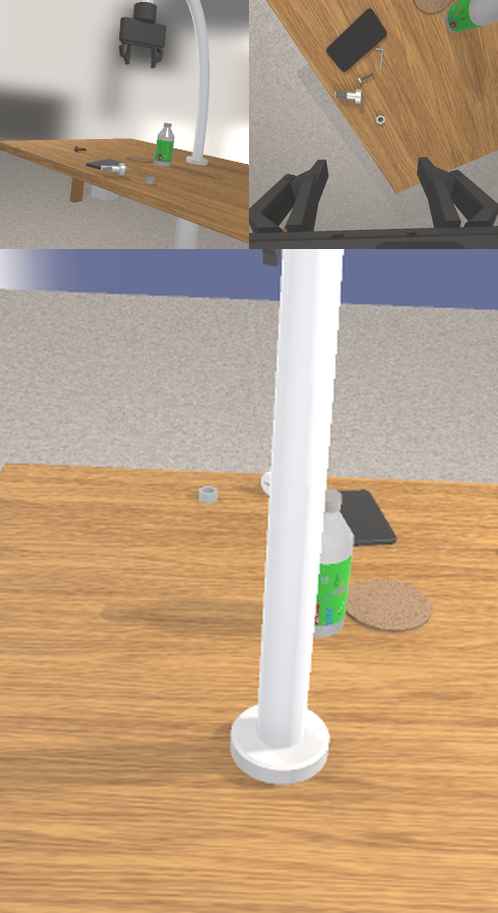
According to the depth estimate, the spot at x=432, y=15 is 37 cm from the camera.
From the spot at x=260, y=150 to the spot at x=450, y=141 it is 164 cm.
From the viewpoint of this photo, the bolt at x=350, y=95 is 41 cm away.
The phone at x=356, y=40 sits 38 cm from the camera.
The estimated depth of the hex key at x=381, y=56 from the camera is 40 cm.
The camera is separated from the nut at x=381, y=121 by 46 cm.
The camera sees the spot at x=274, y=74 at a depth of 121 cm.
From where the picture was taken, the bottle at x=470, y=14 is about 29 cm away.
